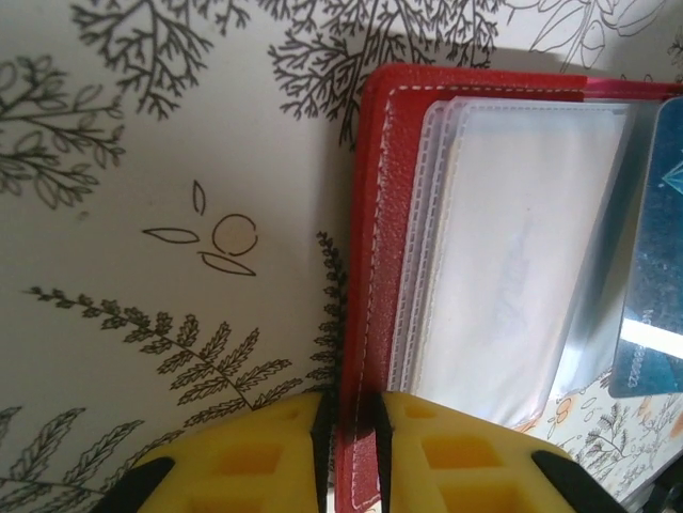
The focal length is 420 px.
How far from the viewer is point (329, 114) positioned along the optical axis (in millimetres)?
68

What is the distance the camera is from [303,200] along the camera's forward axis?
71 millimetres

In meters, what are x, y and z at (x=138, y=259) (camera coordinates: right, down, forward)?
(-0.030, 0.000, 0.061)

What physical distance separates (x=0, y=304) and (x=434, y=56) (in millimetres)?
77

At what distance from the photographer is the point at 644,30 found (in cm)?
10.3

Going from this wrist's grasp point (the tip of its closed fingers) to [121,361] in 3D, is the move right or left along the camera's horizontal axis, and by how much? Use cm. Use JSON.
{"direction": "left", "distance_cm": 3.7}

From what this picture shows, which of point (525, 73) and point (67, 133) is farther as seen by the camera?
point (525, 73)

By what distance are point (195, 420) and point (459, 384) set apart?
5.9cm

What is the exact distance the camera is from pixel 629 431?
0.233 m

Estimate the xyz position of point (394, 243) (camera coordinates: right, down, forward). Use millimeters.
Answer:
(9, -3, 75)

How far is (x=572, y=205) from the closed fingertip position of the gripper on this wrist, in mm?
69

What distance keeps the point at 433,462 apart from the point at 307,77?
66mm

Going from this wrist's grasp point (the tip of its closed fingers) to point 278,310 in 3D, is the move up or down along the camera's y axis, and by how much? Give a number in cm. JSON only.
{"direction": "up", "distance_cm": 2.4}

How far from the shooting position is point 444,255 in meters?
0.080

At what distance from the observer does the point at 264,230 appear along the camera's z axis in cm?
7.0

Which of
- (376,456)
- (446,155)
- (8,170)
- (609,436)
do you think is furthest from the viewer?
(609,436)

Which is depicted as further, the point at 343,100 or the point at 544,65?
the point at 544,65

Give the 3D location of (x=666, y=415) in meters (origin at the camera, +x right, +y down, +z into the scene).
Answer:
(0.206, 0.101, 0.264)

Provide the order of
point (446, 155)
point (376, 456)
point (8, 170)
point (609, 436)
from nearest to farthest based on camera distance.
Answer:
point (8, 170) → point (446, 155) → point (376, 456) → point (609, 436)

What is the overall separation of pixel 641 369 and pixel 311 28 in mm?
129

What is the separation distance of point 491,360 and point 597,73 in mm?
74

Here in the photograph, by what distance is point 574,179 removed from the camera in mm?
92

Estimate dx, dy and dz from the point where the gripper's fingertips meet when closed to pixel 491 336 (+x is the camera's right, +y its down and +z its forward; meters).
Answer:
(0.033, -0.016, 0.004)

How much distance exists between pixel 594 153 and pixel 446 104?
4.7 cm

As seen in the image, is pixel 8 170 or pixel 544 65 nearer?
pixel 8 170

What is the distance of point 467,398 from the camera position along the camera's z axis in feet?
0.336

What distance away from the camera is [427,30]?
72 mm
